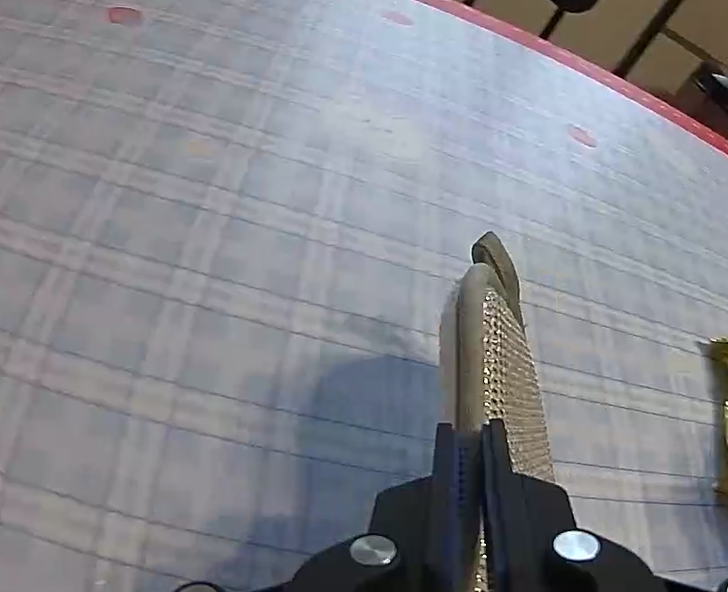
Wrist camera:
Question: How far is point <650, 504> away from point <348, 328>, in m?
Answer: 0.16

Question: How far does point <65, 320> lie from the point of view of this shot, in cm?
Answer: 19

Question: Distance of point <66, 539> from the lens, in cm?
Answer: 15

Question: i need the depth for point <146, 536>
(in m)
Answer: 0.16

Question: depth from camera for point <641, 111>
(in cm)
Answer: 51

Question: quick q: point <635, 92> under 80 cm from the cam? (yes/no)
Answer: Yes

